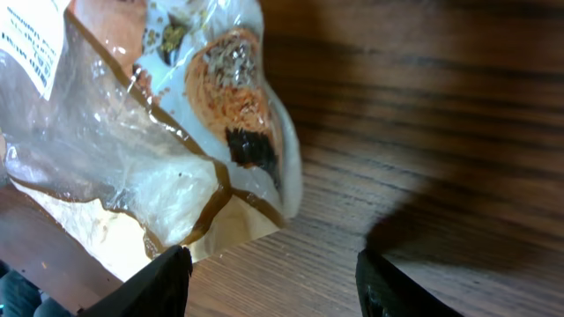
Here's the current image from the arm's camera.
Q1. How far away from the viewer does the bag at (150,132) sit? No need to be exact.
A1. 0.10 m

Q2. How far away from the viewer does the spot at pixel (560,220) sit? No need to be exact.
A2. 0.07 m

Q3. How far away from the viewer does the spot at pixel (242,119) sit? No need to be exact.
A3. 0.09 m

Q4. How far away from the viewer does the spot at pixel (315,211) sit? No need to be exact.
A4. 0.10 m

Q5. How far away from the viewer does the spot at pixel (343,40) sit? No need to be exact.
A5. 0.07 m

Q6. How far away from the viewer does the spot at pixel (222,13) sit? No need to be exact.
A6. 0.08 m

